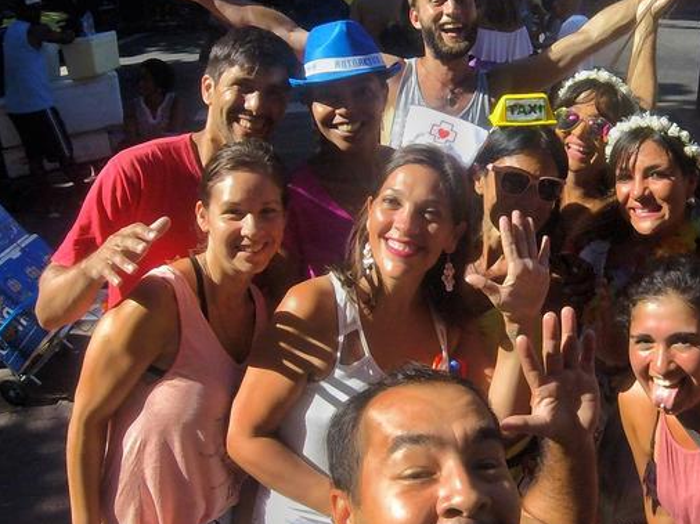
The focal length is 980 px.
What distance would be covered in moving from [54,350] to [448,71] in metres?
2.51

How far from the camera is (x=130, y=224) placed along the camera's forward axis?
2873mm

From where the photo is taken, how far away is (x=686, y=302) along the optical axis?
2235 millimetres

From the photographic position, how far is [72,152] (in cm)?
911

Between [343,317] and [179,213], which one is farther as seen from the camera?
[179,213]

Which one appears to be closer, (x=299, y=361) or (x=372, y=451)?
(x=372, y=451)

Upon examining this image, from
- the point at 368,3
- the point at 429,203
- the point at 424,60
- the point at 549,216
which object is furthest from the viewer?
the point at 368,3

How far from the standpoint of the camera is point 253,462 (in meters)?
2.44

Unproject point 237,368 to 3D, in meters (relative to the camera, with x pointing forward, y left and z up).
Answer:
(2.69, 0.29, -0.29)

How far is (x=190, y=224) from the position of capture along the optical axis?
3.11m

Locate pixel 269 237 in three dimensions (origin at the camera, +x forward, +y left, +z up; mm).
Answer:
(2565, 196, 61)

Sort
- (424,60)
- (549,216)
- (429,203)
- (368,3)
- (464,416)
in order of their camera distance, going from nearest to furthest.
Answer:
(464,416) < (429,203) < (549,216) < (424,60) < (368,3)

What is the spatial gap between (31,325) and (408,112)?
2632 millimetres

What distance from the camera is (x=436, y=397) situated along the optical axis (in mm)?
1536

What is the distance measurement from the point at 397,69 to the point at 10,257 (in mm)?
2614

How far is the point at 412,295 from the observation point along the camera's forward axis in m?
2.53

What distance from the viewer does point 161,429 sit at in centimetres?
256

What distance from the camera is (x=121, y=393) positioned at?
2.50m

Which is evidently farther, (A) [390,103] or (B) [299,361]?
(A) [390,103]

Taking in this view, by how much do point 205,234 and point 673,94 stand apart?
12.2 meters

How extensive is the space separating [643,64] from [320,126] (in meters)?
1.79

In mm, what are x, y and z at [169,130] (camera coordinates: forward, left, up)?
(7903, 1339, 997)

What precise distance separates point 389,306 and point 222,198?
1.63 ft
